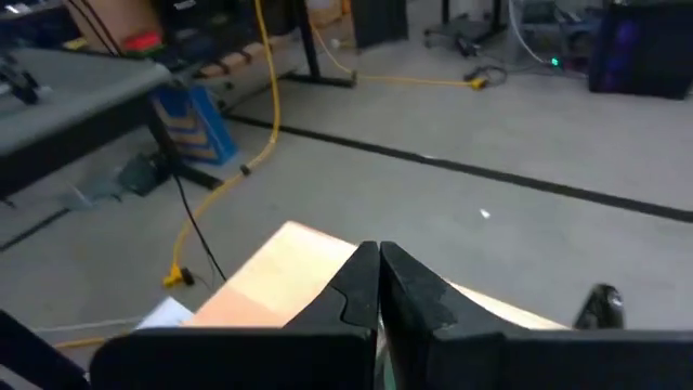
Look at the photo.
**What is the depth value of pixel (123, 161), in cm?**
~237.0 cm.

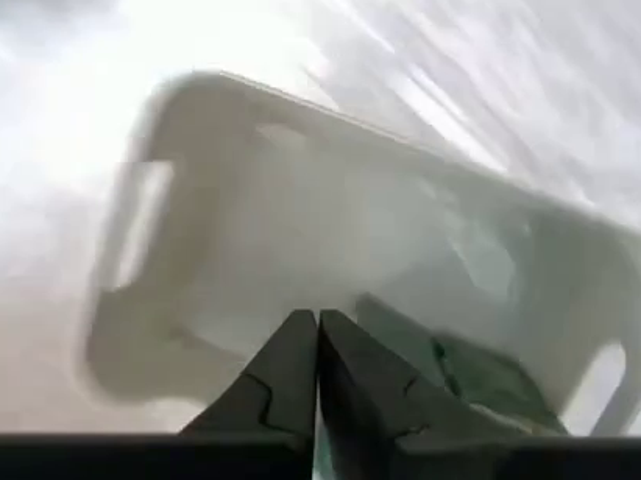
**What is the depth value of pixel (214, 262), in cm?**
~25.4 cm.

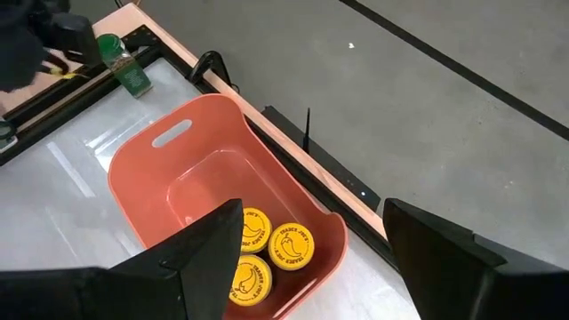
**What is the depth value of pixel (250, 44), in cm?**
~178.6 cm.

